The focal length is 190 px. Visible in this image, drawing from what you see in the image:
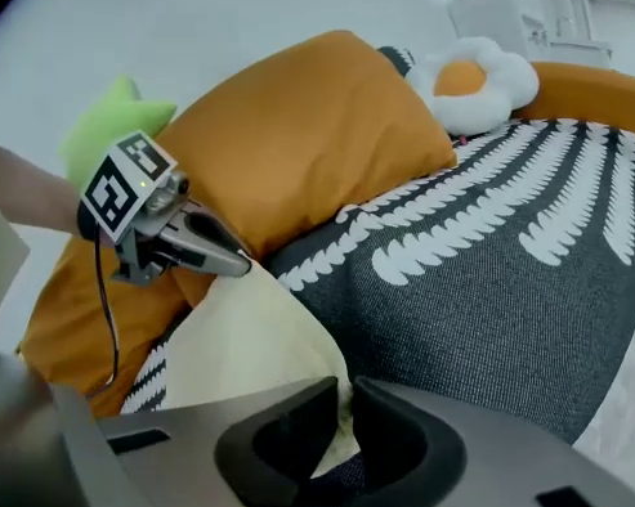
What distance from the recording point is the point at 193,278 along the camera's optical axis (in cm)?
28.4

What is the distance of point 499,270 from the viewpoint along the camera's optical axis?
0.113 metres

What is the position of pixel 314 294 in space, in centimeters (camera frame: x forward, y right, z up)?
(19.5, -0.3, -4.1)

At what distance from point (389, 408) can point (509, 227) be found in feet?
0.620

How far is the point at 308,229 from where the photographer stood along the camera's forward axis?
278mm

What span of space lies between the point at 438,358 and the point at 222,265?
21.7 centimetres

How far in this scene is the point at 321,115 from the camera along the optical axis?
0.731 feet

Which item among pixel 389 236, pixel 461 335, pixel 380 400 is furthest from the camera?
pixel 389 236

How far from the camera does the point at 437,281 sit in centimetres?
13.2

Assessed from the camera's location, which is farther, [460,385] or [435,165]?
[435,165]

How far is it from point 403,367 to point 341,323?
0.204 ft

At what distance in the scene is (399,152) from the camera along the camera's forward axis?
0.231 meters

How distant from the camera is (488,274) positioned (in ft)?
0.377

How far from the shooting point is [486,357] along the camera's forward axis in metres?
0.083

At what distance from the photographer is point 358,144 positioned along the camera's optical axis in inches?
8.98

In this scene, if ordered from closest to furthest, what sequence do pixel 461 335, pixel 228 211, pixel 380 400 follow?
pixel 380 400
pixel 461 335
pixel 228 211

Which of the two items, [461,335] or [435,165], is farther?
[435,165]

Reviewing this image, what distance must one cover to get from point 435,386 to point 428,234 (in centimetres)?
13.3

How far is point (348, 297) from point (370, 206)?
0.452 feet

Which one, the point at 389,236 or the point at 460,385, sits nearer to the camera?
the point at 460,385

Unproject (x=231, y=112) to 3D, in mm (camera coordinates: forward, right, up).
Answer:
(228, -118, 188)

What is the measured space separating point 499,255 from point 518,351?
8.1cm

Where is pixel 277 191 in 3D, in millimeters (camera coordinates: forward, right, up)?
(246, -51, 79)
